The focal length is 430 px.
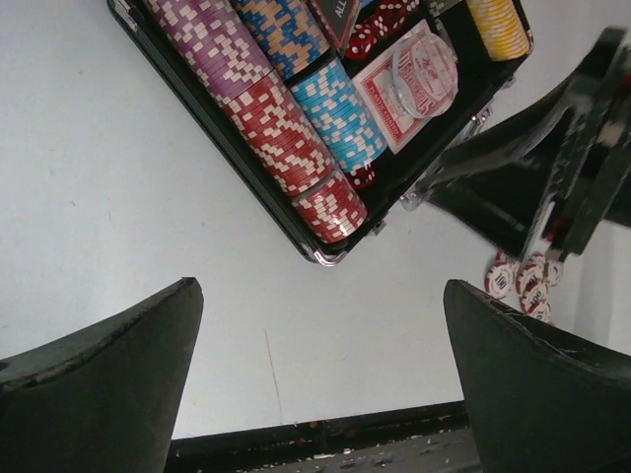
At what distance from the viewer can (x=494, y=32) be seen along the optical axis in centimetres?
35.2

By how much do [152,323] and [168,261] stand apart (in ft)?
0.545

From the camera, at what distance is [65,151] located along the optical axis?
0.234m

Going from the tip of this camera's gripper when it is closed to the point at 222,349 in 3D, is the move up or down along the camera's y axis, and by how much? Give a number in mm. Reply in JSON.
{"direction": "down", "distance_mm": 59}

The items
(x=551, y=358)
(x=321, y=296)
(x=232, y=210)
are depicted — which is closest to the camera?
(x=551, y=358)

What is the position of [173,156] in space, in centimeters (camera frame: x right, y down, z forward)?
(-8.8, -5.0, 26.3)

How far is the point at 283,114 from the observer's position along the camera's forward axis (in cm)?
24.6

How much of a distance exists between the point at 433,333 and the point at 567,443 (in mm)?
333

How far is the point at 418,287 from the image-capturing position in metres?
0.379

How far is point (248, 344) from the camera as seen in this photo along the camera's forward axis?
29.9 centimetres

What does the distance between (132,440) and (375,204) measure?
22.6 centimetres

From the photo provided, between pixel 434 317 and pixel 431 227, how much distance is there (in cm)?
8.5

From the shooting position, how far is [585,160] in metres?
0.183

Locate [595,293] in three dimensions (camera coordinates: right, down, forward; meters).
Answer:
(0.370, 0.075, 0.545)

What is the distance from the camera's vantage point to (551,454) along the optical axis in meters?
0.077

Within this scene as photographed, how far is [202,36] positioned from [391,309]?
25.3cm

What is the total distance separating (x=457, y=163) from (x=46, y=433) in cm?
24.6

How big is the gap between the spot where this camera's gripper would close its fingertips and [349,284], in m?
0.193

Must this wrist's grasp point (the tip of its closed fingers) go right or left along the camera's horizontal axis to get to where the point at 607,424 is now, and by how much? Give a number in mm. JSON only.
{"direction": "right", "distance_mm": 42}

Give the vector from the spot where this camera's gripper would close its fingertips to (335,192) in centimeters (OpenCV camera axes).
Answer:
(1.2, -4.6, 11.9)

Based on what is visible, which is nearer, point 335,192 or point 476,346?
point 476,346

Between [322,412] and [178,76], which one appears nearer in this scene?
[178,76]

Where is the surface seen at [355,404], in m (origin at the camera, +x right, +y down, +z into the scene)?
(0.033, 0.140, 0.352)

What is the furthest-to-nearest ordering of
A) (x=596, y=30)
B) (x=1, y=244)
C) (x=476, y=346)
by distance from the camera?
(x=596, y=30), (x=1, y=244), (x=476, y=346)

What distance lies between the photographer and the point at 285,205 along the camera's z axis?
272 mm

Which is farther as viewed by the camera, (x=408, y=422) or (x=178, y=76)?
(x=408, y=422)

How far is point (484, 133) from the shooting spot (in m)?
0.258
